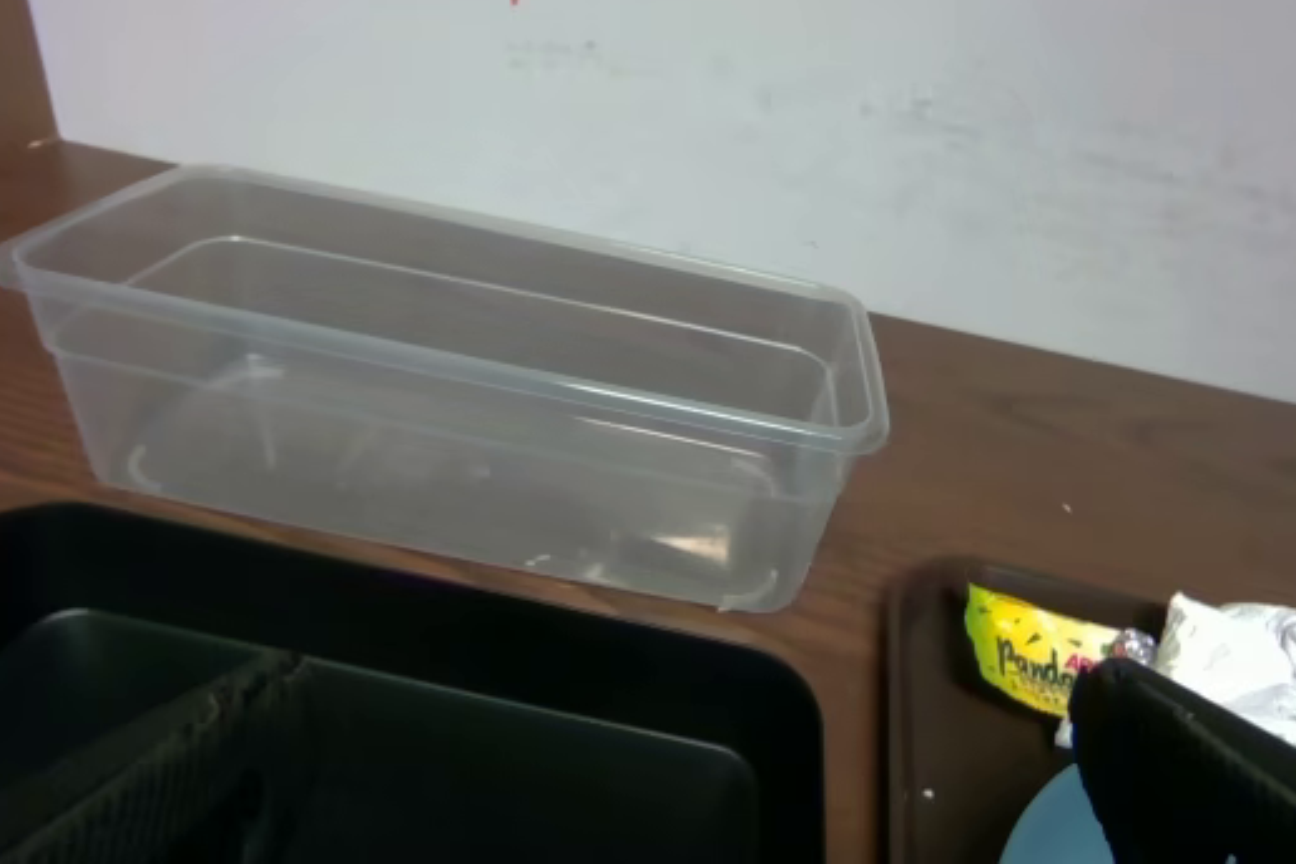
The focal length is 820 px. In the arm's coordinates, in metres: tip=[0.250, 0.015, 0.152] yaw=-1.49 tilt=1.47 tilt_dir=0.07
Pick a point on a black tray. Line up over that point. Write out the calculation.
Black tray: pixel (558, 734)
Going straight down, the gripper lands: below the image
Gap right in the image ~ -0.016 m
Gap up in the image ~ 0.110 m
Image right, in the arm's axes = (cos(yaw), sin(yaw)) = (cos(-1.49), sin(-1.49)) = (0.081, -0.997)
Image up, in the arm's axes = (-sin(yaw), cos(yaw)) = (0.997, 0.081)
Move = gap right * image right + gap up * image up = -0.016 * (0.081, -0.997) + 0.110 * (0.997, 0.081) = (0.108, 0.025) m
New position = tip + move = (0.250, 0.015) + (0.108, 0.025) = (0.358, 0.040) m
Distance to move = sqrt(0.108**2 + 0.025**2) = 0.111 m
Lined up before moving (within 0.02 m)? 0.111 >= 0.02, so no
